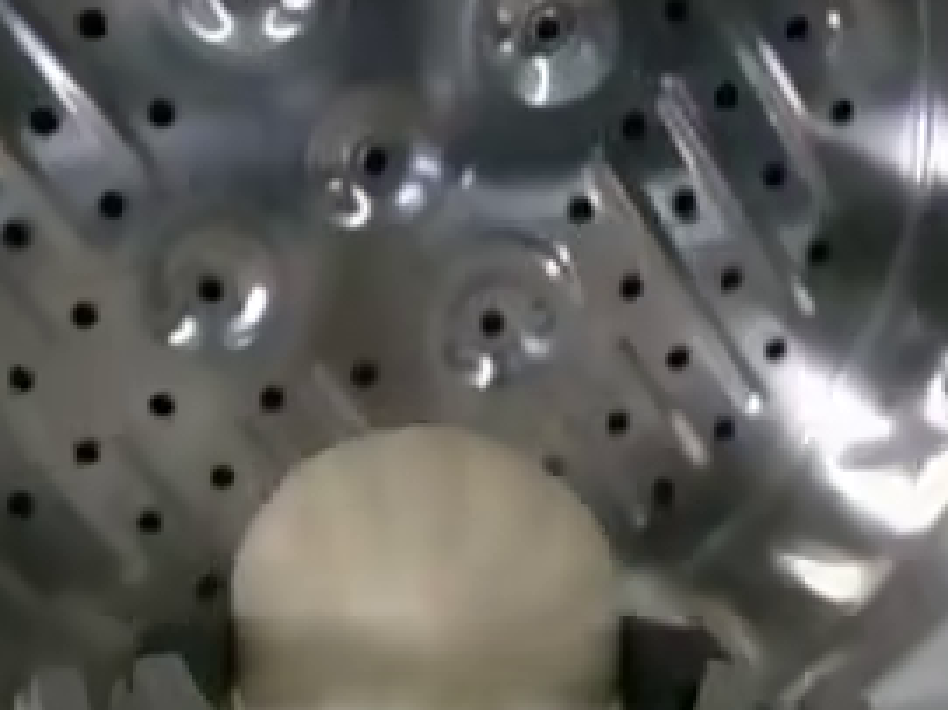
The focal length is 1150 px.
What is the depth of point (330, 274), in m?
0.271
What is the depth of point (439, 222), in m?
0.271
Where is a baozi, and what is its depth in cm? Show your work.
Pixel: (421, 585)
Edges: (232, 587), (620, 587)
Size in the image = 620 − 232 = 388 px
Physical size ≈ 7.6 cm
Depth = focal length × physical size / size in the image = 1150 × 7.6 / 388 = 22.5 cm
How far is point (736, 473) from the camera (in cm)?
28.6
